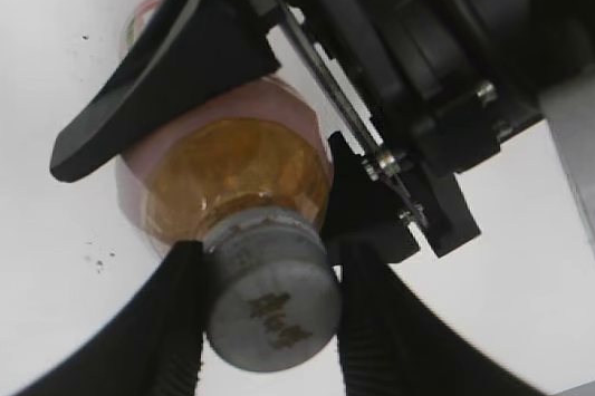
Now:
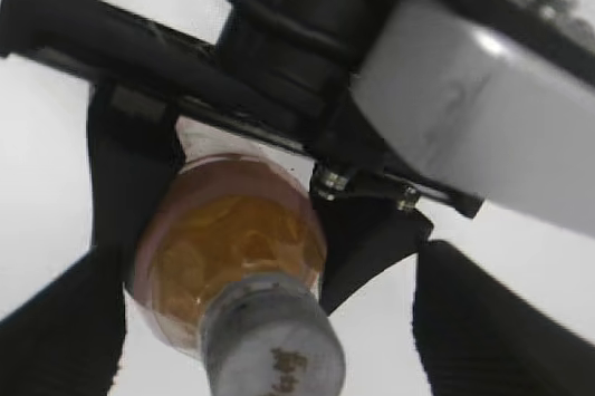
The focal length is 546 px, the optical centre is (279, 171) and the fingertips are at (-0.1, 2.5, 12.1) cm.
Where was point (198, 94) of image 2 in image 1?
[317, 13]
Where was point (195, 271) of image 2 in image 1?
[209, 179]
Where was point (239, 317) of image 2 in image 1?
[259, 244]
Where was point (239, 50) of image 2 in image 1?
out of view
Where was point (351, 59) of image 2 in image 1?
[486, 65]
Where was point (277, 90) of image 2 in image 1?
[401, 54]
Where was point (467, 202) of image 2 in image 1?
[444, 241]
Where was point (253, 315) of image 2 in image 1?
[274, 247]
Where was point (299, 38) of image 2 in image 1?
[456, 16]
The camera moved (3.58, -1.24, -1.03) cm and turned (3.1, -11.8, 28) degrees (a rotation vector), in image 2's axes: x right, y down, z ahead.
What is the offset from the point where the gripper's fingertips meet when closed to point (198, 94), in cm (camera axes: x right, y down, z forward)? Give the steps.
Same point in image 1: (317, 13)
Lens distortion: small
Without the rotation = (317, 13) rotated by (-3.1, 11.8, -28) degrees = (354, 14)
Shift in x = 354 - 198 = 156 px
Pixels from centre = 354 - 279 = 75 px
Depth = (focal length * move right - pixels from centre * move ahead) / shift = (546 * 3.58 - 75 * (-1.03)) / 156 = (1954.68 - (-77.25)) / 156 = 2031.93 / 156 = 13.0 cm
Right of the camera = (x - centre x) * depth / focal length = (198 - 279) * 13.0 / 546 = -1.9 cm
Down from the camera = (y - centre y) * depth / focal length = (94 - 171) * 13.0 / 546 = -1.8 cm
Offset = (right, down, depth) - fingertips = (-1.9, -1.8, 13.0) - (-0.1, 2.5, 12.1) = (-1.8, -4.3, 0.9) cm
Between the fingers? no
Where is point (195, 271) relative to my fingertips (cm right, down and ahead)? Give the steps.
Same point in image 1: (209, 179)
Lens distortion: small
Without the rotation = (209, 179) rotated by (-3.1, 11.8, -28) degrees = (337, 212)
Shift in x = 337 - 195 = 142 px
Pixels from centre = 337 - 279 = 58 px
Depth = (focal length * move right - pixels from centre * move ahead) / shift = (546 * 3.58 - 58 * (-1.03)) / 142 = (1954.68 - (-59.74)) / 142 = 2014.42 / 142 = 14.2 cm
Right of the camera = (x - centre x) * depth / focal length = (195 - 279) * 14.2 / 546 = -2.2 cm
Down from the camera = (y - centre y) * depth / focal length = (271 - 171) * 14.2 / 546 = 2.6 cm
Offset = (right, down, depth) - fingertips = (-2.2, 2.6, 14.2) - (-0.1, 2.5, 12.1) = (-2.1, 0.1, 2.1) cm
Between the fingers? no
